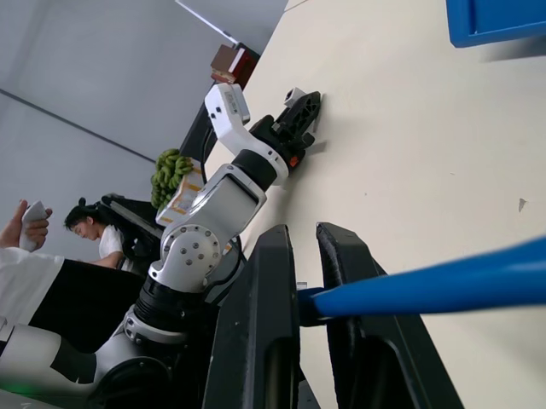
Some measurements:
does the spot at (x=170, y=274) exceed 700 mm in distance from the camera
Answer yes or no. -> No.
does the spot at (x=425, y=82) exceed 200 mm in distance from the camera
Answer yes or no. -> Yes.
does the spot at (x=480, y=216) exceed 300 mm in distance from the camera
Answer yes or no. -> No.
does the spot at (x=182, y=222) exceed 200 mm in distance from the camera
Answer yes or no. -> Yes.
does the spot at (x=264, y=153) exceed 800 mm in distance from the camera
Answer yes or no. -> No.
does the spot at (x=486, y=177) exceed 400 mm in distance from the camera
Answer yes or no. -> No.
